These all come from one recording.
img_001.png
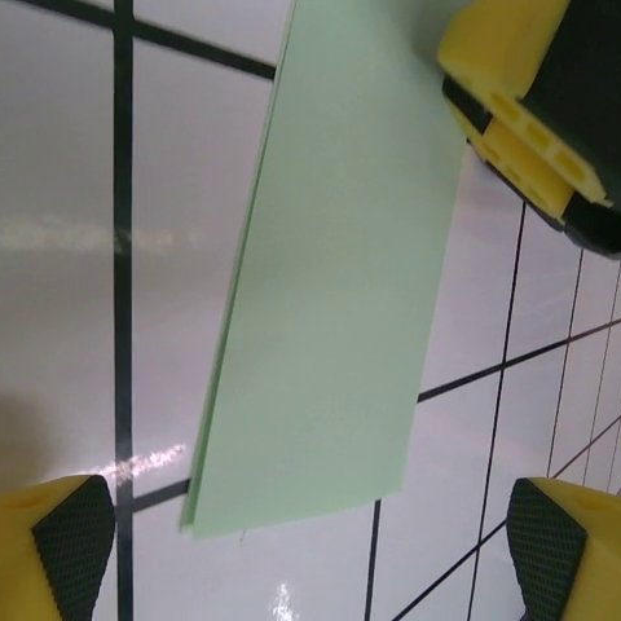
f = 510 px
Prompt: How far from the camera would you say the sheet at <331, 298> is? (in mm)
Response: ~153mm.

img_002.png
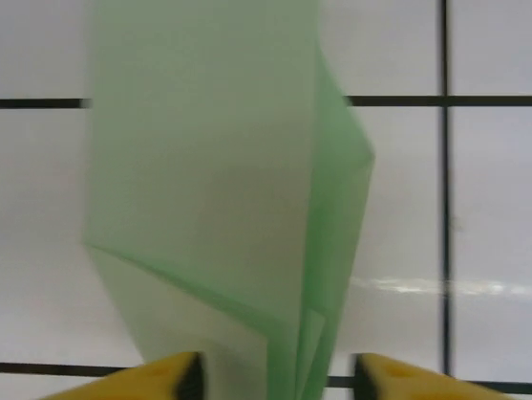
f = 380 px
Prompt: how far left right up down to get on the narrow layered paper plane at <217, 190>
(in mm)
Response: Left 22mm, then up 25mm.

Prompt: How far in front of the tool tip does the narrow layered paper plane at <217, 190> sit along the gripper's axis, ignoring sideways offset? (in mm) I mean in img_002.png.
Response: ~60mm.

